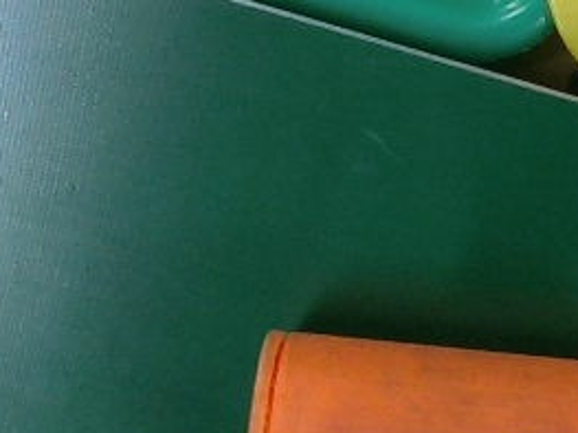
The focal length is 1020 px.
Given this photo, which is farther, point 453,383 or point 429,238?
point 429,238

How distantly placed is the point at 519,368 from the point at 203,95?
0.084 meters

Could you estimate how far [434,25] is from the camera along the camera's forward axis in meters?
0.247

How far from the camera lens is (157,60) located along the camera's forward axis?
0.211 metres

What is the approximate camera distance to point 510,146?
8.15 inches

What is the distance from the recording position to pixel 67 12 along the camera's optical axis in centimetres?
21.1

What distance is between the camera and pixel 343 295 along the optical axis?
0.214 metres

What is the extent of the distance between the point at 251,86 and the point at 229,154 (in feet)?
0.048

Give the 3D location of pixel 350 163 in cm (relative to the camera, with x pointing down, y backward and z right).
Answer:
(-1.1, -21.0, 1.3)

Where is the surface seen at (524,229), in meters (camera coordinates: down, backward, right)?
(0.003, -0.209, 0.049)

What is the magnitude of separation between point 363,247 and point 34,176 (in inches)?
2.71

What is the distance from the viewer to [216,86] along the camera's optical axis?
210 millimetres

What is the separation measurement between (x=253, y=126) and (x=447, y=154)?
40 mm

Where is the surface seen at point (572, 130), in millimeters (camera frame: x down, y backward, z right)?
(-18, -206, 58)

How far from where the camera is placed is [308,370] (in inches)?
7.40

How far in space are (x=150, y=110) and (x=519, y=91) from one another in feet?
0.247

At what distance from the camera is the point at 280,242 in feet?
0.701

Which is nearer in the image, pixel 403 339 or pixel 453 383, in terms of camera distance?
pixel 453 383

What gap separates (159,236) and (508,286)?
0.241 ft

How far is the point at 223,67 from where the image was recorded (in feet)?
0.688

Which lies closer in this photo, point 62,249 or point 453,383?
point 453,383
